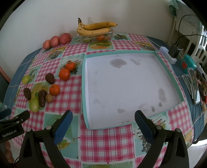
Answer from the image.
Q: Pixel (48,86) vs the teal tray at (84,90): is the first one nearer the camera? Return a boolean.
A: False
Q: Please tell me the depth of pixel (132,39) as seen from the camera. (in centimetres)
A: It's about 38.5 cm away.
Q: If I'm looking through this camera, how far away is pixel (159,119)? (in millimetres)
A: It's roughly 165 mm from the lens.
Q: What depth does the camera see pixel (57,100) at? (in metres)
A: Close to 0.211 m.
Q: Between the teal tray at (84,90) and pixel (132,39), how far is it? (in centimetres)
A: They're about 41.7 cm apart.
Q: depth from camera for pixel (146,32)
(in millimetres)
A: About 410 mm.
